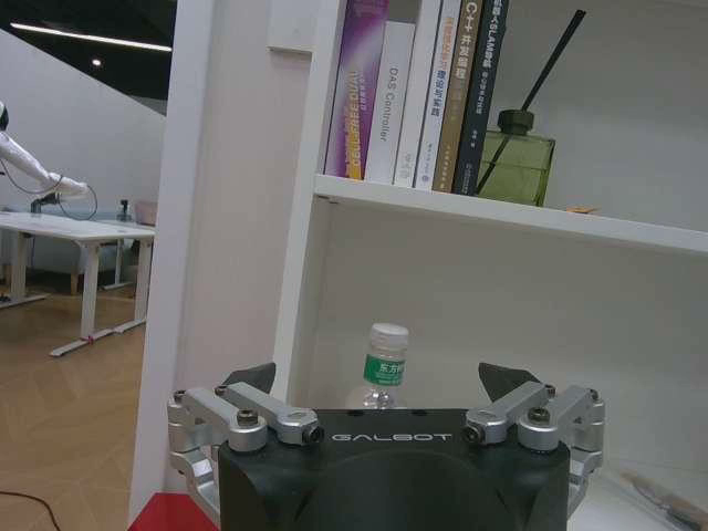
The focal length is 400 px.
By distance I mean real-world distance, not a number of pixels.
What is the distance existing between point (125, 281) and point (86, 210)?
31.99 inches

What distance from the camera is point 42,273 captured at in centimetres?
345.4

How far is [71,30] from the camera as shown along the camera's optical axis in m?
4.458

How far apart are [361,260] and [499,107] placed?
0.929ft

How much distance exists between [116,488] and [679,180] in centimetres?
170.7

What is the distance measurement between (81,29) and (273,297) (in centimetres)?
551.1

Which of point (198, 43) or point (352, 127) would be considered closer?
point (352, 127)

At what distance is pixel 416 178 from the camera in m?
0.396

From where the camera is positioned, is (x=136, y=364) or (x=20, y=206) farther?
(x=20, y=206)

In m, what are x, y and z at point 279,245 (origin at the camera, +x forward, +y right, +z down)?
(0.580, -0.094, -0.024)

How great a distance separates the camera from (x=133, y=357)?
2.369m

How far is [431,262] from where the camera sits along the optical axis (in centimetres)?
56.6

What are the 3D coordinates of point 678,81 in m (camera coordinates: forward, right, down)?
(0.533, 0.450, -0.242)

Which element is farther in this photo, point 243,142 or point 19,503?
point 19,503

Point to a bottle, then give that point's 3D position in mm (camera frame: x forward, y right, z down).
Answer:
[384,364], at (383, 38, 99)

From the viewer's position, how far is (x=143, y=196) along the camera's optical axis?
4.351m

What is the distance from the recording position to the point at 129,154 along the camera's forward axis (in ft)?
13.613

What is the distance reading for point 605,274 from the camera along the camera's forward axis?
0.560m
